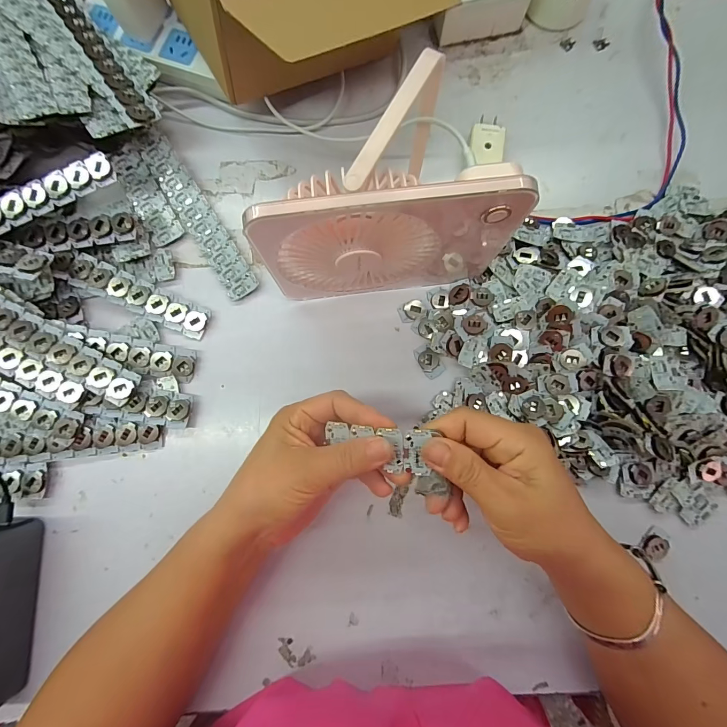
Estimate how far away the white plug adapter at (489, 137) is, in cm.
33.7
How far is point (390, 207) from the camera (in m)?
0.218
